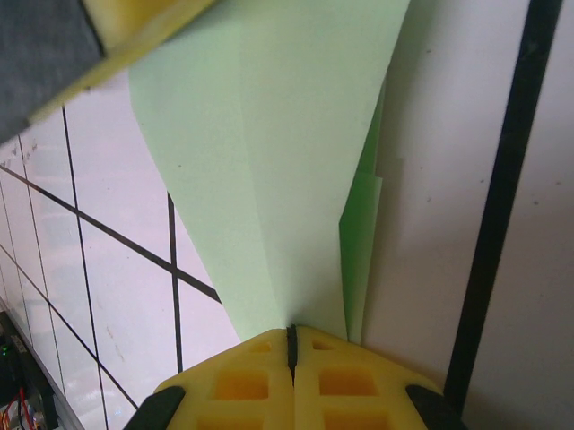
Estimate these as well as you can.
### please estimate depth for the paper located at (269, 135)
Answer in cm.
8

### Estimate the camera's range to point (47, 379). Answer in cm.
36

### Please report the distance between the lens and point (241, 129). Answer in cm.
9

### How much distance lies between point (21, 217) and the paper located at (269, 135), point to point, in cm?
31

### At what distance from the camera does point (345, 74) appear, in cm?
7

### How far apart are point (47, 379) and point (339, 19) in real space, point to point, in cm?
44

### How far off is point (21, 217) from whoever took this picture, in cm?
29

